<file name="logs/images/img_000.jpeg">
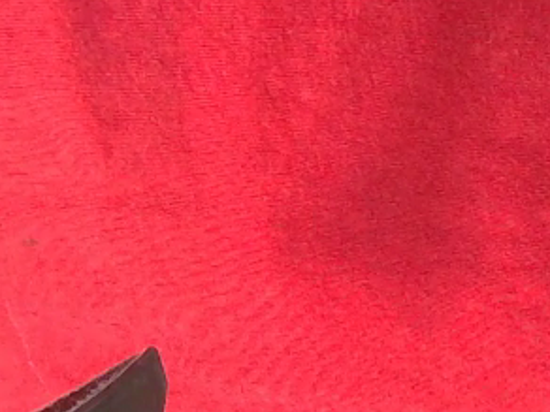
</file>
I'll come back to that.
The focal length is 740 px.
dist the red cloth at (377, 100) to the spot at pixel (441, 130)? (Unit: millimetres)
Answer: 15
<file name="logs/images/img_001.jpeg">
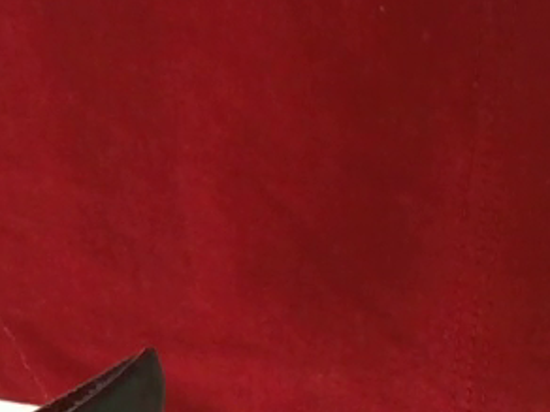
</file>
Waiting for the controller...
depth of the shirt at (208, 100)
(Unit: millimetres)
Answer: 161
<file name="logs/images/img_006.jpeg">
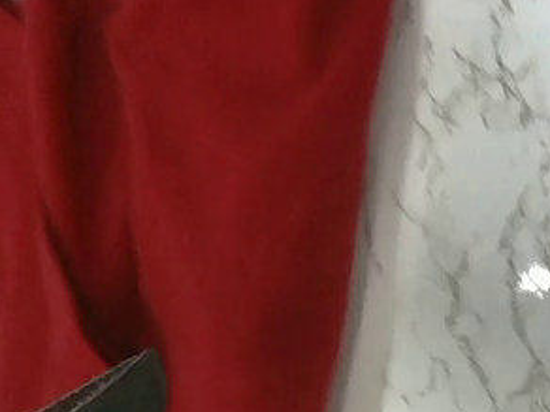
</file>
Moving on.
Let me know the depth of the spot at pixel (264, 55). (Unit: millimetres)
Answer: 180
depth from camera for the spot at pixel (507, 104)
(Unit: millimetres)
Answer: 163
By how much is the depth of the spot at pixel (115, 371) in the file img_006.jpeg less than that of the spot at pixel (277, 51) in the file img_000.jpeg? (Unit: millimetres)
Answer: 24
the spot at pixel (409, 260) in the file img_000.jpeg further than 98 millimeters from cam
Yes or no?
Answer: yes
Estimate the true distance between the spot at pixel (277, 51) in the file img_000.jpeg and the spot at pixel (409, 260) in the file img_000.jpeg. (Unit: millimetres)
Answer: 54
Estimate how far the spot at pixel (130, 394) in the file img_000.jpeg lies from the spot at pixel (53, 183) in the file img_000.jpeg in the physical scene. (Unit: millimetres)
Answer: 79
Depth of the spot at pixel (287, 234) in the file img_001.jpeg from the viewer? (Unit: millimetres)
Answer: 165
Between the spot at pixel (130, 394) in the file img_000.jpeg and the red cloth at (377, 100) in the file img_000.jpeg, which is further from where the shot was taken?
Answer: red cloth at (377, 100) in the file img_000.jpeg
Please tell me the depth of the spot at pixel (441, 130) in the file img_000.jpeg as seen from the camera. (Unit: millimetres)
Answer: 152
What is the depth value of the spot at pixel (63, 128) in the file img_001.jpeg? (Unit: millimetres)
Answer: 173
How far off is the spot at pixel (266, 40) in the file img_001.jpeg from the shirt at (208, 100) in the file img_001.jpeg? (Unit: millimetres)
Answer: 18
